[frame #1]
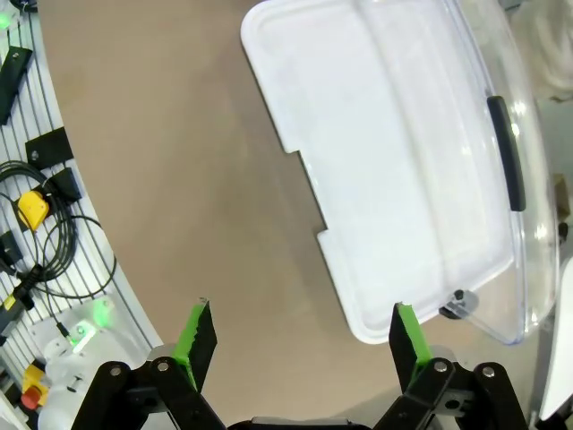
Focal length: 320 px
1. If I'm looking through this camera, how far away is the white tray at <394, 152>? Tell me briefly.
The camera is 15.4 inches from the white tray at <394, 152>.
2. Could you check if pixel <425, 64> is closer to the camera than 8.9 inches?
nope
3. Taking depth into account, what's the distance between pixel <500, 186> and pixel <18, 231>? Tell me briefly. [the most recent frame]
They're about 33.2 inches apart.
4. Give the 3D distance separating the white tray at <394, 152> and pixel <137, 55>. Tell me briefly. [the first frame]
13.5 inches
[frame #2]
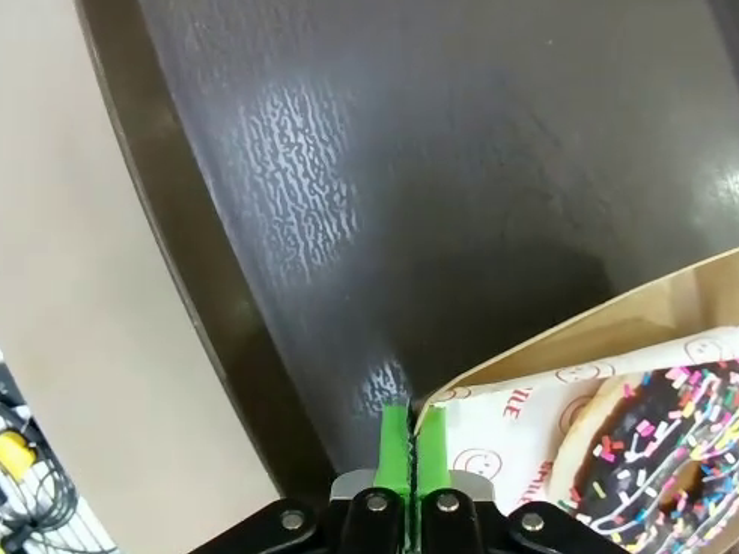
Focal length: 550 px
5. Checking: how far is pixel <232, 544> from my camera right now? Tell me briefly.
Approximately 3.5 inches.
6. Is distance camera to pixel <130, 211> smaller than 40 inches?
yep
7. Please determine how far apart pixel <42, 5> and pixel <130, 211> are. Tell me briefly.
Roughly 8.4 inches.
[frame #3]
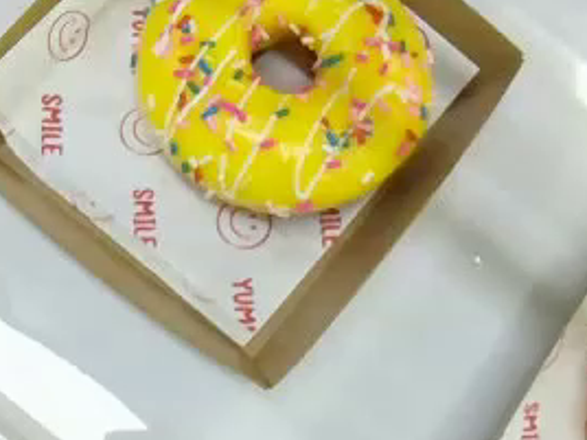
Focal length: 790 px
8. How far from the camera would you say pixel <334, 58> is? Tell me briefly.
About 9.6 inches.
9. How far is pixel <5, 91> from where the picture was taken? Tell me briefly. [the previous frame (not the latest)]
Depth: 15.6 inches.
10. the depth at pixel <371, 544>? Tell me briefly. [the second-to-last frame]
Approximately 3.4 inches.
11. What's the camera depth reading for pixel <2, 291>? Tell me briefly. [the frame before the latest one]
Pixel <2, 291> sits about 16.9 inches away.
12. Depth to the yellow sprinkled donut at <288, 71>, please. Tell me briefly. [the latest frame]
Maybe 10.2 inches.
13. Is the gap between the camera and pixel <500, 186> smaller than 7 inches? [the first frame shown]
nope
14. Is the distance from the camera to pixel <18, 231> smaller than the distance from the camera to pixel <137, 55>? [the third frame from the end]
nope
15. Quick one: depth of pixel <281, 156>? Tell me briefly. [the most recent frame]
It's 9.1 inches away.
